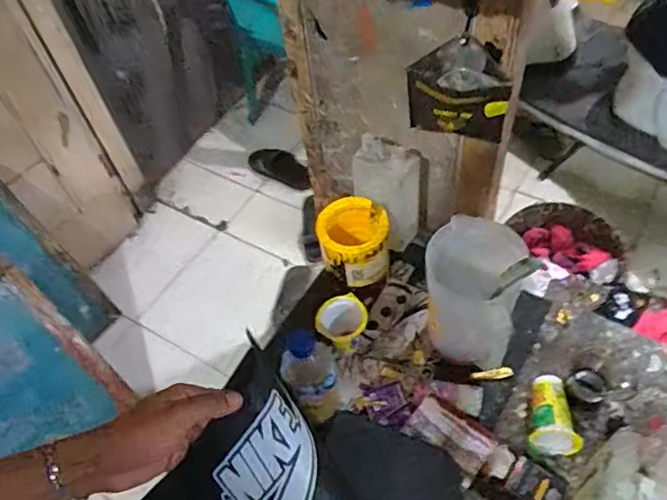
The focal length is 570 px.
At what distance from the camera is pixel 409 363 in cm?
88.2

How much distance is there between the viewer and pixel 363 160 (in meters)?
0.886

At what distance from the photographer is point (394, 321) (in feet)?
3.156

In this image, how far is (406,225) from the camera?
3.164ft

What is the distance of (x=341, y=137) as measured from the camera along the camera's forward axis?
1030 mm

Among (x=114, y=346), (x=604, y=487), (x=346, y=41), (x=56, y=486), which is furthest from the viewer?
(x=114, y=346)

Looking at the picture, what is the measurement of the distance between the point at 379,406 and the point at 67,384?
2.650ft

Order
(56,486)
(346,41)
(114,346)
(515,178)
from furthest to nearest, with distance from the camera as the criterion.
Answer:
(515,178) > (114,346) > (346,41) > (56,486)

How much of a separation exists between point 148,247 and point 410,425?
1146mm

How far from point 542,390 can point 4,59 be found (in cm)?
117.5

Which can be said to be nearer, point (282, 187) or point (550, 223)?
point (550, 223)

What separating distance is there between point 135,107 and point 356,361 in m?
1.035

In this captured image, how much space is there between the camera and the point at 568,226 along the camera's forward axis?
1407 mm

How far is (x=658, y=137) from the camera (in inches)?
59.98

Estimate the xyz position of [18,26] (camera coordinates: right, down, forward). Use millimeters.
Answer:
(-626, -447, 1164)

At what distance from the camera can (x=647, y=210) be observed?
176.2 cm

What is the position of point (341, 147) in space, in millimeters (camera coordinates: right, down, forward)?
(15, -186, 1042)

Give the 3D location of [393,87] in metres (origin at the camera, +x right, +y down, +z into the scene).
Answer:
(0.095, -0.256, 0.895)

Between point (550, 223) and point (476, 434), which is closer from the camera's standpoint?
point (476, 434)

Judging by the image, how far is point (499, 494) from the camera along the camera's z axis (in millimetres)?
758

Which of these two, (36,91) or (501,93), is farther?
(36,91)

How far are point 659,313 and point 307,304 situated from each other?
660 millimetres

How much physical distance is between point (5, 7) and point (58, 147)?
35.9 centimetres
